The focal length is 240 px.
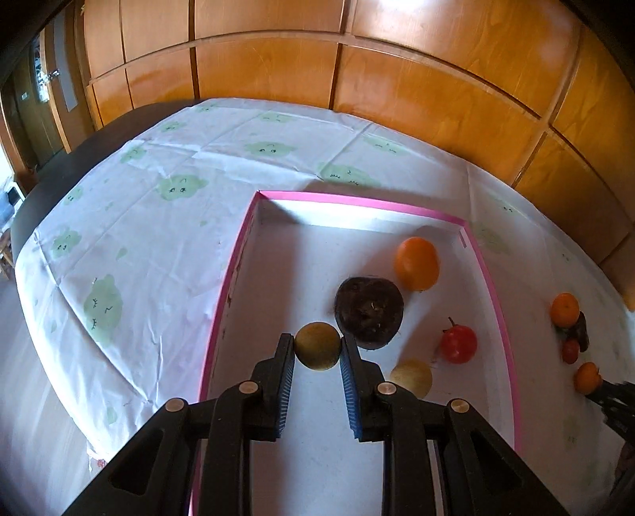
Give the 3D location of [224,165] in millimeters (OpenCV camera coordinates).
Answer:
(-105, -129, 248)

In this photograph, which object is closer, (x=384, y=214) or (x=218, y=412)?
(x=218, y=412)

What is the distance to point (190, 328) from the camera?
0.14m

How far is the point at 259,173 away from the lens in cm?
24.0

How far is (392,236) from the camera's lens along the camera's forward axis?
20.2 centimetres

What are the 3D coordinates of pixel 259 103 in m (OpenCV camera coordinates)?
(-0.111, -0.344, 0.384)

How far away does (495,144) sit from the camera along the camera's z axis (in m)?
0.30

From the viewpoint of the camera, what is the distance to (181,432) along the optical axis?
0.05 metres

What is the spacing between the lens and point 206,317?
150 mm

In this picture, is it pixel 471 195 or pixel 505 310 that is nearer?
pixel 505 310

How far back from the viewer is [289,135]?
0.30 m

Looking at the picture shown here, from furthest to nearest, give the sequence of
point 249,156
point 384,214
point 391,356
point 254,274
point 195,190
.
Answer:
1. point 249,156
2. point 195,190
3. point 384,214
4. point 254,274
5. point 391,356

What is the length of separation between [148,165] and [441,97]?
47.0 cm

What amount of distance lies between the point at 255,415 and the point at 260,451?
0.215 feet

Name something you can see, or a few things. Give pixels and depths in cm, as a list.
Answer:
- yellow-green fruit [318,345]: 10.7 cm
- dark brown fruit [369,312]: 13.4 cm
- pink-rimmed tray [359,201]: 18.7 cm

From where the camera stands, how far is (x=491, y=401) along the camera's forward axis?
0.12 m

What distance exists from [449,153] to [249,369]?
0.44 metres

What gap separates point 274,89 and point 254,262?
44.3cm
